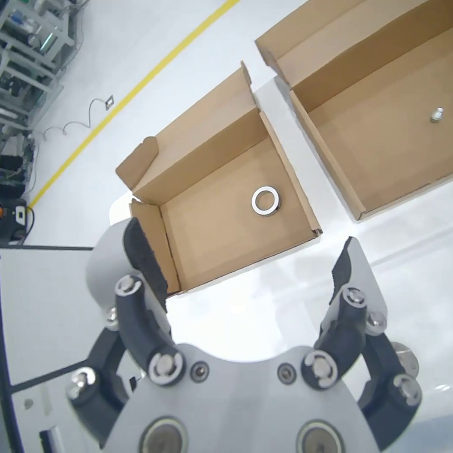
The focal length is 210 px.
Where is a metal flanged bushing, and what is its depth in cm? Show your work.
Position in the image: (264, 189)
Edge pixels: (251, 201), (280, 201)
Span in the image = 280 - 251 = 29 px
Actual span: about 5.2 cm
Distance from the camera = focal length * actual span / span in the image = 210 * 5.2 / 29 = 37.7 cm
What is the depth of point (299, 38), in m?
0.413
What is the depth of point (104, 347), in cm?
7.5
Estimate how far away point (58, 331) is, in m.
0.519
